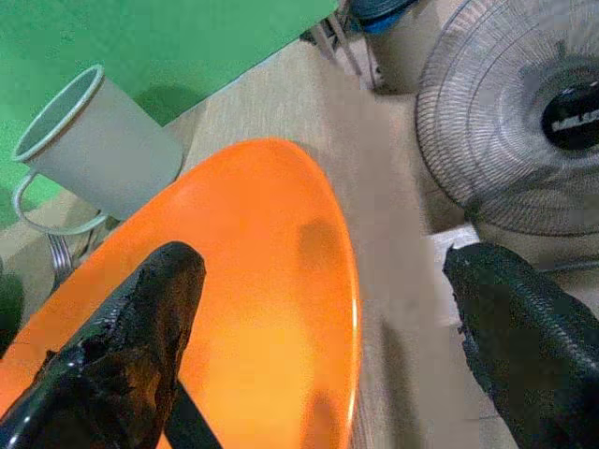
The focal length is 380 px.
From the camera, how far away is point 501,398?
7.5 centimetres

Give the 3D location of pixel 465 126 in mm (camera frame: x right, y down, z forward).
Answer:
(266, -155, 617)

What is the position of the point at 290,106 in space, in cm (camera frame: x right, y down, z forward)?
(-0.8, -7.7, 25.1)

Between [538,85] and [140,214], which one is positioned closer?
[140,214]

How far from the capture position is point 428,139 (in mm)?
677

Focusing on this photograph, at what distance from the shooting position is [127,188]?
0.873 feet

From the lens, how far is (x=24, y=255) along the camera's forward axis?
0.35 metres

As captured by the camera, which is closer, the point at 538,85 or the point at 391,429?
the point at 391,429

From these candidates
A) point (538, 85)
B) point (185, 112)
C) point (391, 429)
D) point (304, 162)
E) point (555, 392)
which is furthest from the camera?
point (538, 85)

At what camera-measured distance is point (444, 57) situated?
22.98 inches

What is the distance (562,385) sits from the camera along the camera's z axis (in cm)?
6.3

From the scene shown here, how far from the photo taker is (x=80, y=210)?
0.34m

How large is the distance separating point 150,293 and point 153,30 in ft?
0.88

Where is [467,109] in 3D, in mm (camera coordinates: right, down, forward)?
(267, -181, 611)

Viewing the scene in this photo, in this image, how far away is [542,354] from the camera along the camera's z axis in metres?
0.07

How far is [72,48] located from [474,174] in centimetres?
59.0

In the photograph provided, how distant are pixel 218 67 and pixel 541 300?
0.29 metres

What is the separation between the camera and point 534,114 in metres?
0.54

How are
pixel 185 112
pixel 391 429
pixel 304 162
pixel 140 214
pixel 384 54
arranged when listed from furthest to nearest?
pixel 384 54 → pixel 185 112 → pixel 140 214 → pixel 304 162 → pixel 391 429

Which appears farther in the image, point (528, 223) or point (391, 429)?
point (528, 223)

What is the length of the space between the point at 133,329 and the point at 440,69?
2.091 feet

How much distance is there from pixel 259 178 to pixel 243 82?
13.5 cm

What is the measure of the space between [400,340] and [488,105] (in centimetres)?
55.3
